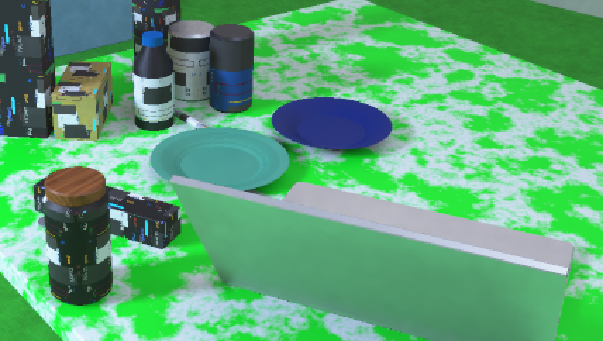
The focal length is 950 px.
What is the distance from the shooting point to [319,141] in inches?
52.99

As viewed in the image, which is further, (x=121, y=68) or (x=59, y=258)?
(x=121, y=68)

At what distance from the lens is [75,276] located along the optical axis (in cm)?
96.3

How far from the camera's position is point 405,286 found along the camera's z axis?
2.885 ft

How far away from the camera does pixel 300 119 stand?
1.40 metres

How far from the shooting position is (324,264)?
89.7 centimetres

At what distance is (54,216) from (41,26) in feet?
1.34

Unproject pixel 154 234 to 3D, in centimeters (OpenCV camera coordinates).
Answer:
(-16.9, 7.4, 108.3)

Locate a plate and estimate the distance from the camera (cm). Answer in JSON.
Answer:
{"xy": [331, 123], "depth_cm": 140.1}

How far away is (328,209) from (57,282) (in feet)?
1.16

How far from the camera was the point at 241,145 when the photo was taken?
1.32 m

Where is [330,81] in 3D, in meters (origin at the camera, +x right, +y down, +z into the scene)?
(0.047, -0.146, 1.552)

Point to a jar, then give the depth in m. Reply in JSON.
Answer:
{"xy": [78, 236], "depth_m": 0.941}

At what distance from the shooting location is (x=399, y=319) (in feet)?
3.13

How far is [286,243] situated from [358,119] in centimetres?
55.6

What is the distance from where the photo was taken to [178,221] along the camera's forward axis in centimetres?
110.8

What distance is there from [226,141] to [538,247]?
0.45 m
